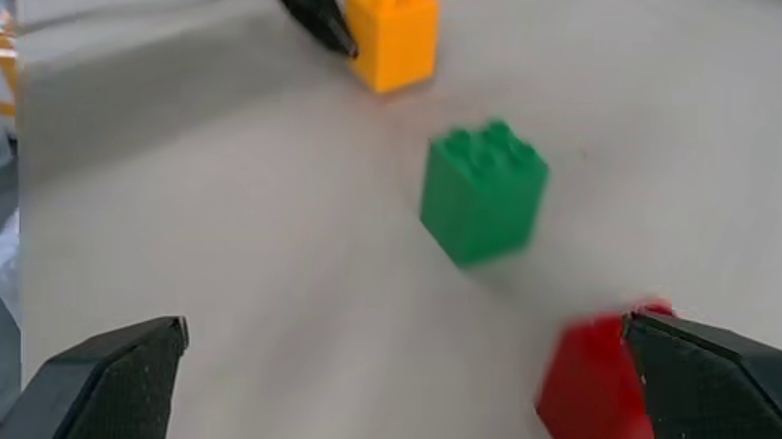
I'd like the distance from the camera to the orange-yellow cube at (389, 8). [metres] The camera is separated from the orange-yellow cube at (389, 8) by 0.299 metres.
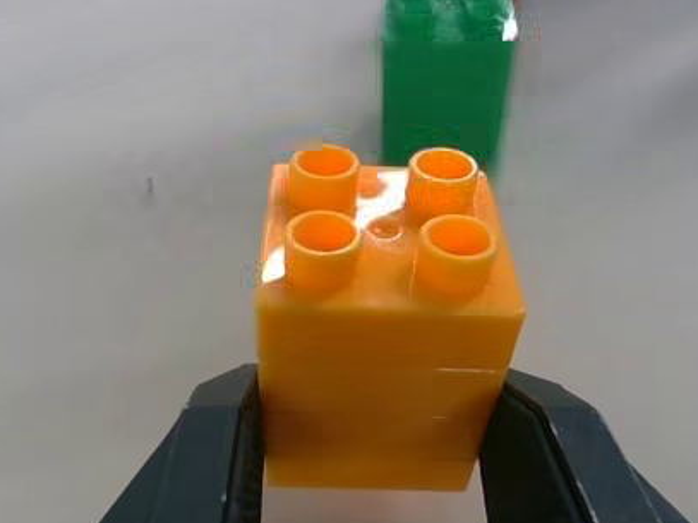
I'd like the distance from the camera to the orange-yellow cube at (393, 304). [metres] The camera is separated from the orange-yellow cube at (393, 304) by 0.082 metres.
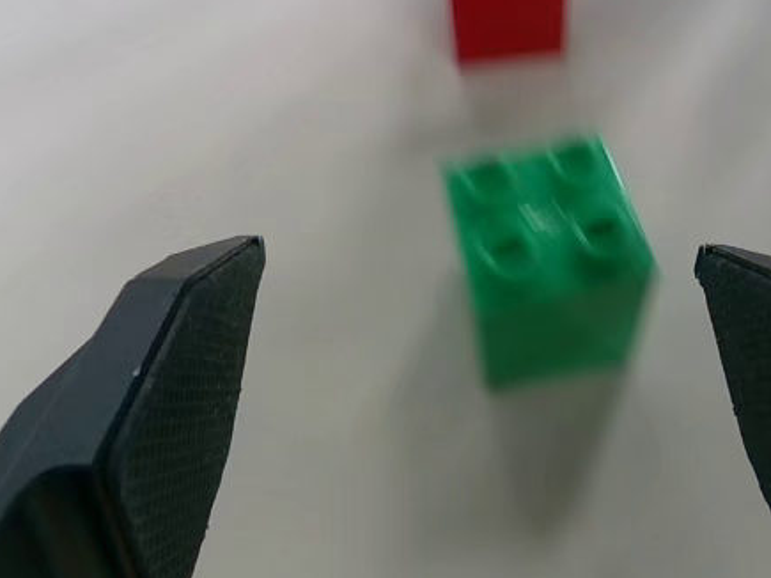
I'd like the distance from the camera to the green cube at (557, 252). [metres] The camera is separated from the green cube at (557, 252) by 0.119 metres.
